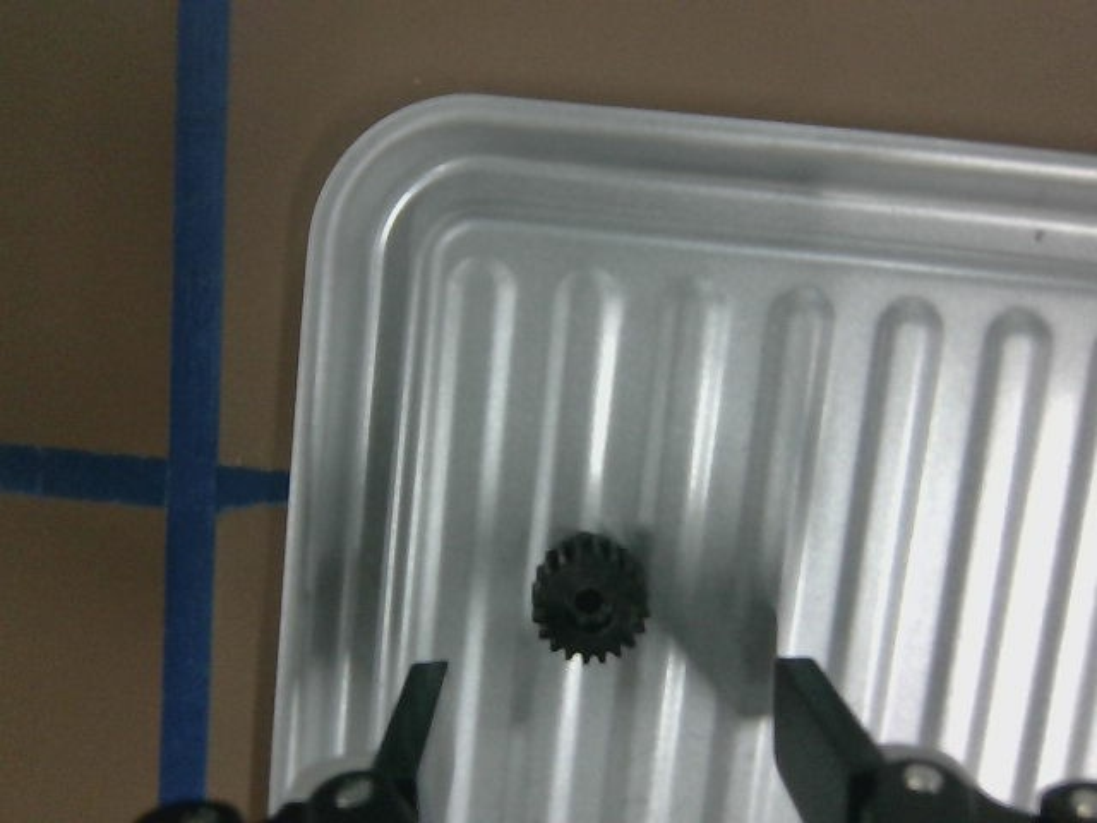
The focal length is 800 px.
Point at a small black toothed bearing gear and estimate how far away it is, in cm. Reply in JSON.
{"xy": [588, 587], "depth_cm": 14.5}
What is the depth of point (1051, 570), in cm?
15.3
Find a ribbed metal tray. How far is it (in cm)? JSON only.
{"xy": [785, 359], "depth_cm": 15.1}
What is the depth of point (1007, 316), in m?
0.149
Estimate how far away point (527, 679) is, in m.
0.158
